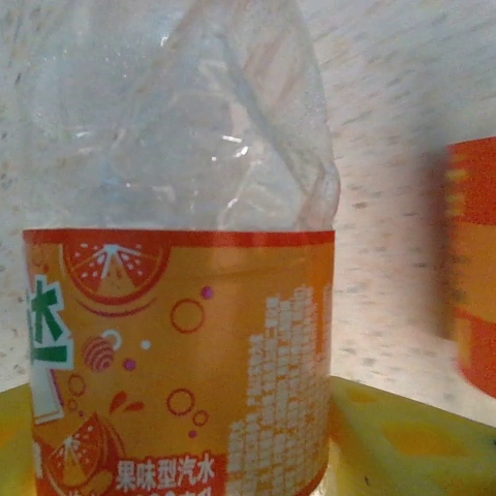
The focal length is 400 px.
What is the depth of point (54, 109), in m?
0.129
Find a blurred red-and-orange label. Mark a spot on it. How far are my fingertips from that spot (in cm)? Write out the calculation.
Where the fingertips would meet: at (200, 395), depth ≈ 9.3 cm
Blurred red-and-orange label: at (490, 289), depth ≈ 11.1 cm
Ahead = object depth - fingertip depth = 11.1 - 9.3 = 1.8 cm
Right of the fingertips ≈ 8.1 cm
Down from the fingertips ≈ -2.2 cm
Distance = √(ahead² + right² + down²) = √(1.8² + 8.1² + (-2.2)²) = 8.6 cm
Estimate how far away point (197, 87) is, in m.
0.131
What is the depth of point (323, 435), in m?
0.074
